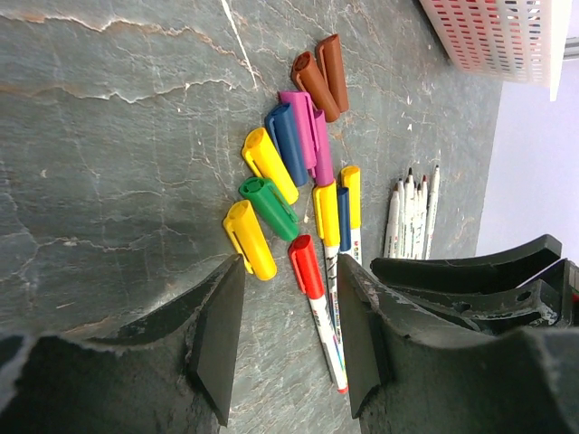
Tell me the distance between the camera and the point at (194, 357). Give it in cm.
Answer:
Approx. 7.3 cm.
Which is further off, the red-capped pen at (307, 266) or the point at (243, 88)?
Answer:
The red-capped pen at (307, 266).
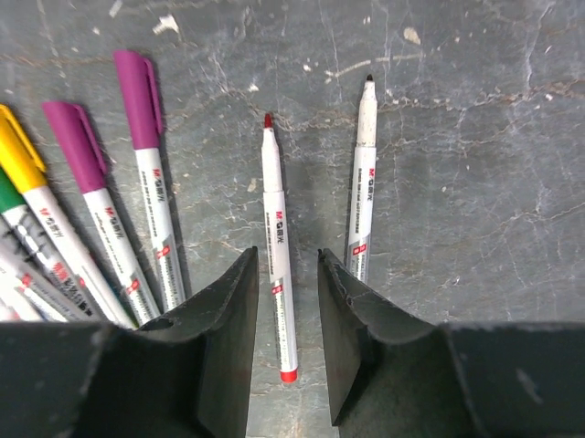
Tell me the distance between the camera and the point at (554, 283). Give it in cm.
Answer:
Approx. 19.2 cm.
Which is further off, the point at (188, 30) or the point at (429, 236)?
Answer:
The point at (429, 236).
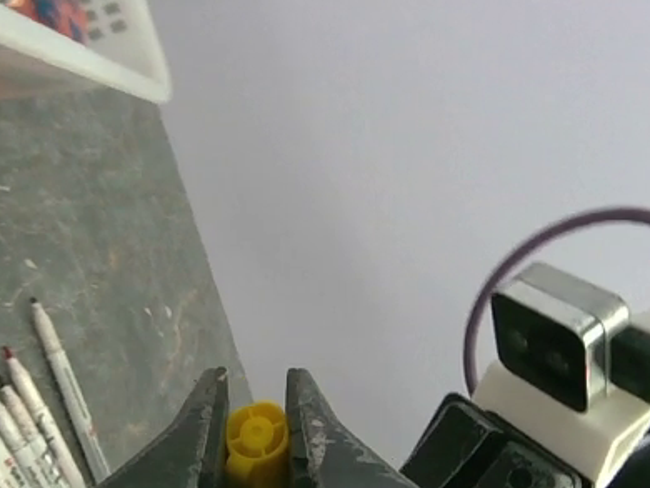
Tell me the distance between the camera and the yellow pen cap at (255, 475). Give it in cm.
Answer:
Approx. 10.9 cm.
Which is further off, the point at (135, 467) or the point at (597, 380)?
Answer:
The point at (597, 380).
